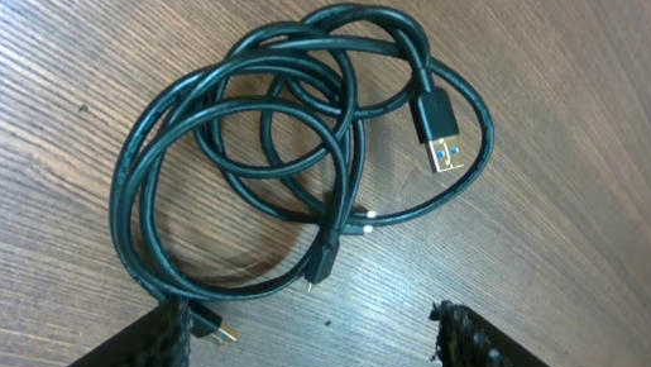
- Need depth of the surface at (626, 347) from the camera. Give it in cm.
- 44.9 centimeters
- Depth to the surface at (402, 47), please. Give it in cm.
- 16.0 centimeters
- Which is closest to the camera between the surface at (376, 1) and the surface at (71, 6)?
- The surface at (71, 6)
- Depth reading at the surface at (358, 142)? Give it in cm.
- 19.0 centimeters
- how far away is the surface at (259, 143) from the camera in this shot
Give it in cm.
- 19.6 centimeters
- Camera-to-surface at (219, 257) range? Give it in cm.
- 19.6 centimeters
